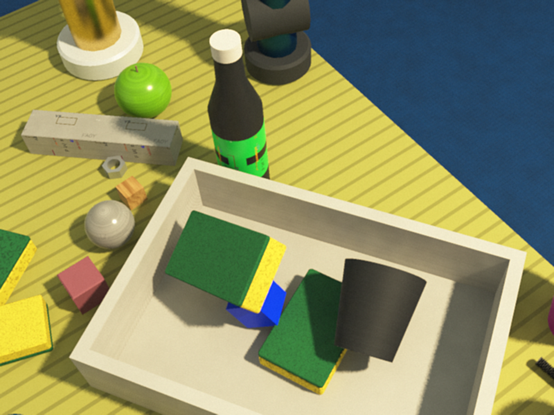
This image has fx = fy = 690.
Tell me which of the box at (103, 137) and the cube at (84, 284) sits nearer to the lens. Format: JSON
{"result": "cube"}
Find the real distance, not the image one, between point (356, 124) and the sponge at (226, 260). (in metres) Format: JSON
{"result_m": 0.31}
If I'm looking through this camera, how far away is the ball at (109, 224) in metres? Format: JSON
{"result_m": 0.77}
